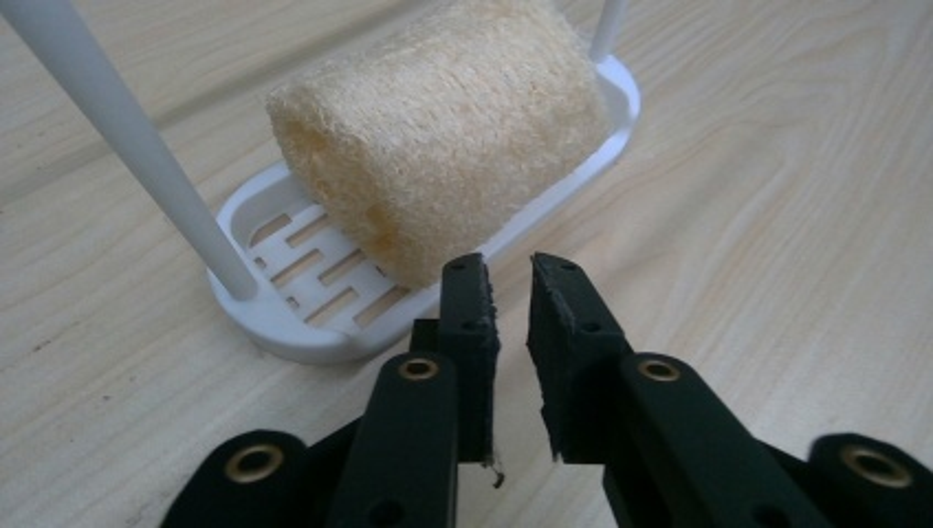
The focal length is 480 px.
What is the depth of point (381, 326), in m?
0.141
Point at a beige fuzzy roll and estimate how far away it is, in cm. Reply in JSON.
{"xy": [432, 128], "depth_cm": 10.9}
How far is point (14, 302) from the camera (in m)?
0.140
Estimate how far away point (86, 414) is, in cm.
12.7
